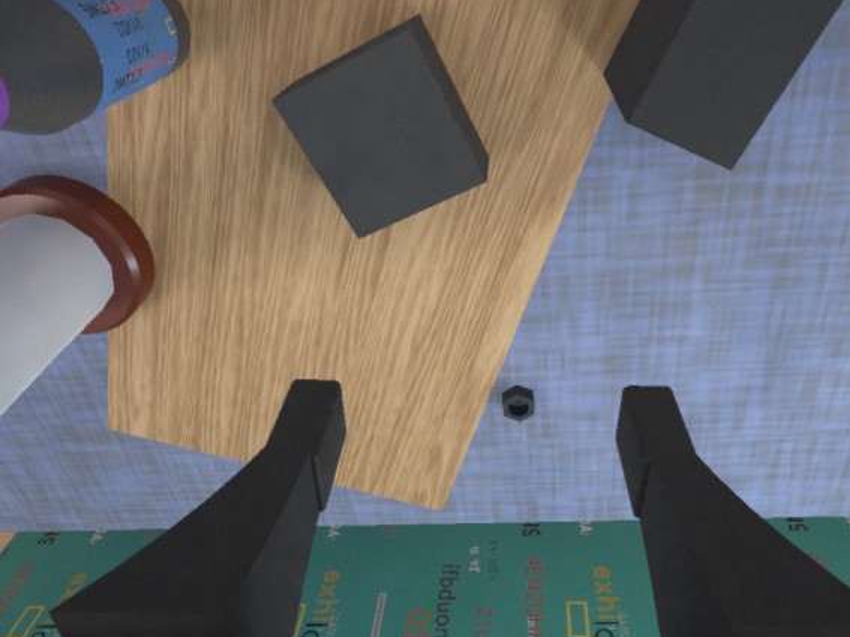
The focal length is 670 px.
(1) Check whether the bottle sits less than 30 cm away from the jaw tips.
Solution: yes
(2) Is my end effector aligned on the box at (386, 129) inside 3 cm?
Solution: no
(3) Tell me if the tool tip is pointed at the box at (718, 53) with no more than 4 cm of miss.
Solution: no
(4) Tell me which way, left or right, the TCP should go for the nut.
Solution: right
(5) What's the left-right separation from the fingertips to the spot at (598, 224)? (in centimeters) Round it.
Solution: right: 6 cm
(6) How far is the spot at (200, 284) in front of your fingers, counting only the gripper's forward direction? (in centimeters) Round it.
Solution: 24 cm
